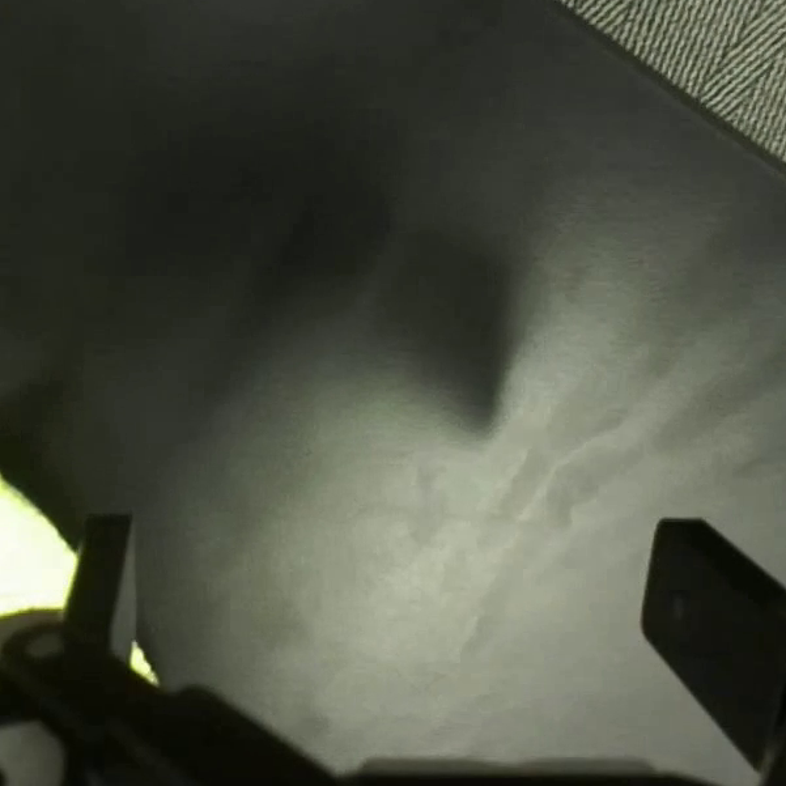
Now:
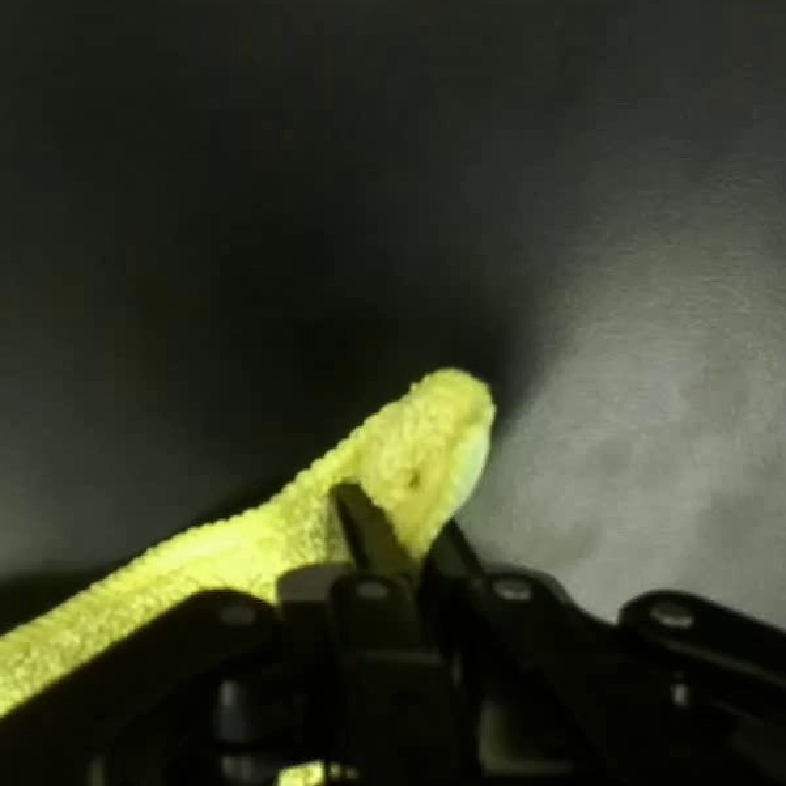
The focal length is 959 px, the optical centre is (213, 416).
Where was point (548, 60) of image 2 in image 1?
[2, 268]
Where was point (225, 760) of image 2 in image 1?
on the gripper
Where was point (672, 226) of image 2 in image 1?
[118, 406]
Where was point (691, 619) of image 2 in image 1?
on the gripper
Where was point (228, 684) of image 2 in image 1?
on the gripper
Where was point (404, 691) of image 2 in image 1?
on the gripper
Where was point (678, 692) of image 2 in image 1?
on the gripper
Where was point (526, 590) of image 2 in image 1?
on the gripper
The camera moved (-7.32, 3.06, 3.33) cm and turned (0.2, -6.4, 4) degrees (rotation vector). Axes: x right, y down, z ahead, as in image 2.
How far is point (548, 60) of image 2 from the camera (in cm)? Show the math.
Match in image 1: (2, 268)
Lens distortion: small
Corrected for the turn = (2, 268) rotated by (-0.2, 6.4, -4) degrees = (103, 285)
Disparity in x = 103 - 548 = -445 px
Pixels from centre = 103 - 213 = -110 px
Depth = (focal length * move right - pixels from centre * move ahead) / disparity = (959 * (-7.32) - (-110) * 3.33) / (-445) = (-7019.88 - (-366.3)) / (-445) = -6653.58 / (-445) = 15.0 cm
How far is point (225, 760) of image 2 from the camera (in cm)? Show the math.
Match in image 1: it moves with the camera, so can't triangulate
Depth by eye ≈ 12.1 cm
